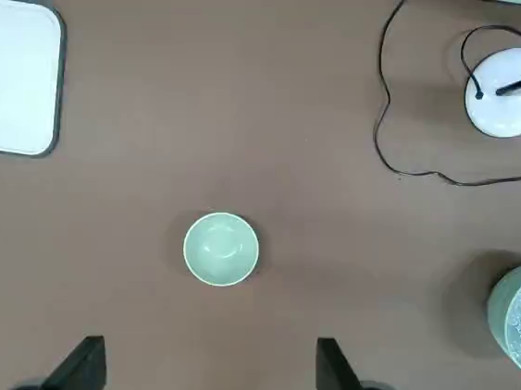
Input: How wide does the small green bowl @ [221, 244] measure? Roughly is fine. Reply in plain English.
Output: About 127 millimetres, judging by the image.
